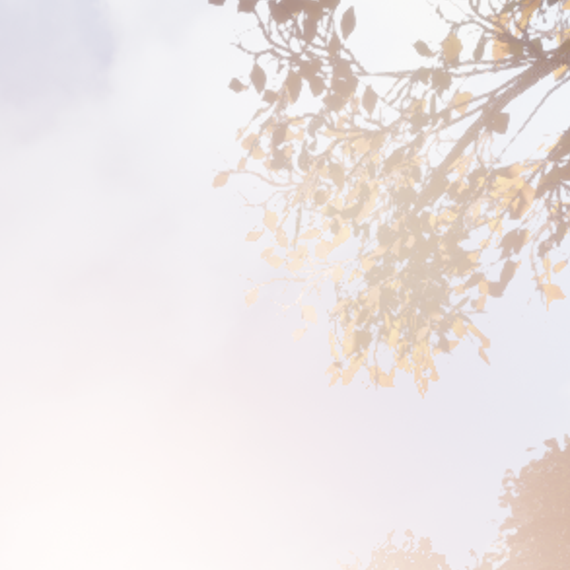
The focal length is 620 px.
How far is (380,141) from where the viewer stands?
19247mm

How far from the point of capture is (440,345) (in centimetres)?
2484

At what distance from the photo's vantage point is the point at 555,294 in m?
24.9

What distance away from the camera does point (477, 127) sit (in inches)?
811

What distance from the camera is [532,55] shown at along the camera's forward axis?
17.9 metres

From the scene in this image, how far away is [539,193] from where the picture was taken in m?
20.0

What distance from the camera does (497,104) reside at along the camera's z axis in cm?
2109

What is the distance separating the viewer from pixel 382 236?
23.4 m

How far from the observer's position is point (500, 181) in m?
22.7
